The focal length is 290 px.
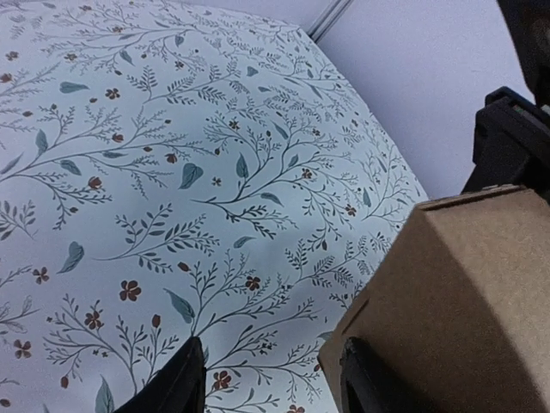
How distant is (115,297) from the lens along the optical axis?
182 millimetres

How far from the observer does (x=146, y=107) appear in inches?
10.87

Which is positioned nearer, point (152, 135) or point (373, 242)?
point (152, 135)

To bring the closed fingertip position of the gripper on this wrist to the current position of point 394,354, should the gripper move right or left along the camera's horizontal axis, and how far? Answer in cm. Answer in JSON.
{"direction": "right", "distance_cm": 3.4}

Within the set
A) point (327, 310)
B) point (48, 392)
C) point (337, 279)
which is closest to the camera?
point (48, 392)

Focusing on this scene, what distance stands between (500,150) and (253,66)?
0.397 meters

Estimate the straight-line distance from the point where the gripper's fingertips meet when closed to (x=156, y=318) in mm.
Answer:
134

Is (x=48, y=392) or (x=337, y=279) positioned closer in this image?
(x=48, y=392)

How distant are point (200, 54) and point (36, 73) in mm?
221

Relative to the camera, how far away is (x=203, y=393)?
93 mm

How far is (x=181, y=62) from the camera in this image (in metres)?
0.339

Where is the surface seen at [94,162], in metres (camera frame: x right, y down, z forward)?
(-0.153, -0.034, 0.219)

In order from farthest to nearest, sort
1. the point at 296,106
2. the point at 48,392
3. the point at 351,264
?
1. the point at 296,106
2. the point at 351,264
3. the point at 48,392

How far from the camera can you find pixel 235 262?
0.817 ft

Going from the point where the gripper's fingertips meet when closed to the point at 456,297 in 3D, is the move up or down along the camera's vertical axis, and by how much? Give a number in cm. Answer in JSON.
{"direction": "up", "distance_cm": 3.3}

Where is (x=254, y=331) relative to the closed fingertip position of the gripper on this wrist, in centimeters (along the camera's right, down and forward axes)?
(-1.5, 5.4, 13.4)

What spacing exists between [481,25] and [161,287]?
2.219 feet

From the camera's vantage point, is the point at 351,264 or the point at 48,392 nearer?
the point at 48,392

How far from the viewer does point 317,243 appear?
311 mm

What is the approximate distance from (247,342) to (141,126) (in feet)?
0.721

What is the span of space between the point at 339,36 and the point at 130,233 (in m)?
0.674

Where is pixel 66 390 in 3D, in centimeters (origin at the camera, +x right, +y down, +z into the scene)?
(-13.4, 12.2, 13.1)

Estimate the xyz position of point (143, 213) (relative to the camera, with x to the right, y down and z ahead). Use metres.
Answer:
(-0.106, 0.009, 0.225)

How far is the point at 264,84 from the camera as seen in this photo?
16.06 inches

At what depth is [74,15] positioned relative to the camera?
0.278 m

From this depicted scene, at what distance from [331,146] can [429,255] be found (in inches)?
14.84

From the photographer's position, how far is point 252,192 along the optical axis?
297mm
